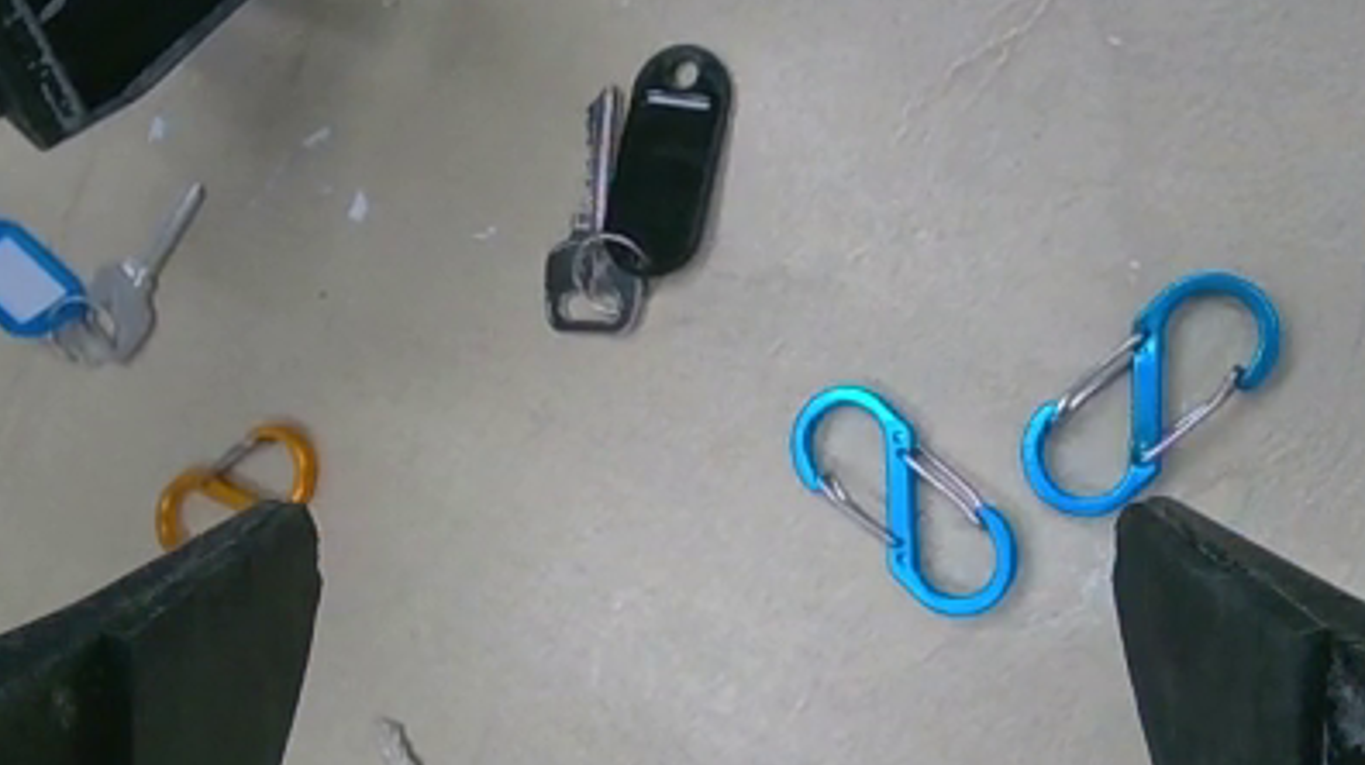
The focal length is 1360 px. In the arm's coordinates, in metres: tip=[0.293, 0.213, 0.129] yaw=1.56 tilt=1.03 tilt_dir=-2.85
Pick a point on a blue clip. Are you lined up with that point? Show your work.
Blue clip: pixel (911, 466)
Spot straight below the gripper: (985, 502)
Error right in the picture ~ -0.014 m
Error up in the picture ~ 0.007 m
Picture right, in the arm's axes = (cos(yaw), sin(yaw)) = (cos(1.56), sin(1.56)) = (0.011, 1.000)
Picture up, in the arm's axes = (-sin(yaw), cos(yaw)) = (-1.000, 0.011)
Move = error right * picture right + error up * picture up = -0.014 * (0.011, 1.000) + 0.007 * (-1.000, 0.011) = (-0.007, -0.014) m
New position = tip + move = (0.293, 0.213) + (-0.007, -0.014) = (0.286, 0.199) m
Distance to move = sqrt((-0.007)**2 + (-0.014)**2) = 0.016 m
Lined up (within 0.02 m)? 0.016 < 0.02, so yes
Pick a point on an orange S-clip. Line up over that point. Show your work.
Orange S-clip: pixel (211, 484)
Spot straight below the gripper: (985, 502)
Error right in the picture ~ -0.196 m
Error up in the picture ~ 0.003 m
Picture right, in the arm's axes = (cos(yaw), sin(yaw)) = (cos(1.56), sin(1.56)) = (0.011, 1.000)
Picture up, in the arm's axes = (-sin(yaw), cos(yaw)) = (-1.000, 0.011)
Move = error right * picture right + error up * picture up = -0.196 * (0.011, 1.000) + 0.003 * (-1.000, 0.011) = (-0.005, -0.196) m
New position = tip + move = (0.293, 0.213) + (-0.005, -0.196) = (0.288, 0.017) m
Distance to move = sqrt((-0.005)**2 + (-0.196)**2) = 0.196 m
Lined up before moving (within 0.02 m)? 0.196 >= 0.02, so no
